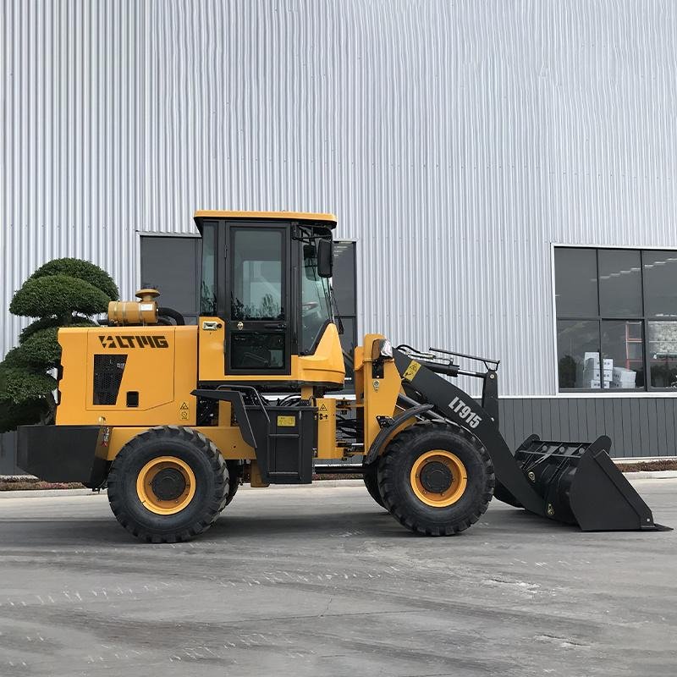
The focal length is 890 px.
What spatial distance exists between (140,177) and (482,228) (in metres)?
7.64

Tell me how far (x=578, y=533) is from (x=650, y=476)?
27.4 feet

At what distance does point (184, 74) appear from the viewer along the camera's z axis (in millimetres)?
19031

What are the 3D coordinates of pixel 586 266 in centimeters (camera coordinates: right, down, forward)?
(584, -170, 2091)

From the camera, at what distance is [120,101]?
61.4ft

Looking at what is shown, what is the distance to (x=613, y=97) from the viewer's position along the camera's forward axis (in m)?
21.3

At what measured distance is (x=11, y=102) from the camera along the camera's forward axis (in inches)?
717

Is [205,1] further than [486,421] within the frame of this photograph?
Yes

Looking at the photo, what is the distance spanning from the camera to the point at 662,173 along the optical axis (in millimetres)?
21562

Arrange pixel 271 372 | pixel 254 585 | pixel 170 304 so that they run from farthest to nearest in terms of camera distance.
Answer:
1. pixel 170 304
2. pixel 271 372
3. pixel 254 585

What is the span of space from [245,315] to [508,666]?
18.3ft

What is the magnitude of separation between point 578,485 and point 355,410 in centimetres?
264

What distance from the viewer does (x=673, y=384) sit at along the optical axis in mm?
21203

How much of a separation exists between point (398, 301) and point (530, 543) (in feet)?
35.8

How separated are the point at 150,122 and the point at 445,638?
50.8 feet

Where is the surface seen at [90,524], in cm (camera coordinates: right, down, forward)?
(-307, 230, 1103)

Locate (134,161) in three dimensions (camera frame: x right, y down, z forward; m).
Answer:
(-4.28, -3.73, 18.70)

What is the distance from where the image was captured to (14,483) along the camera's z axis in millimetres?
15820

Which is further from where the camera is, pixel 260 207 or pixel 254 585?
pixel 260 207

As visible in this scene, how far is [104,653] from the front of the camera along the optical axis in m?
5.27

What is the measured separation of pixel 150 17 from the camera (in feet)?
62.1

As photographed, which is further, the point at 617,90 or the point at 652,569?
the point at 617,90

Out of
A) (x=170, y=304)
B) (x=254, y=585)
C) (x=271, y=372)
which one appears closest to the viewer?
(x=254, y=585)
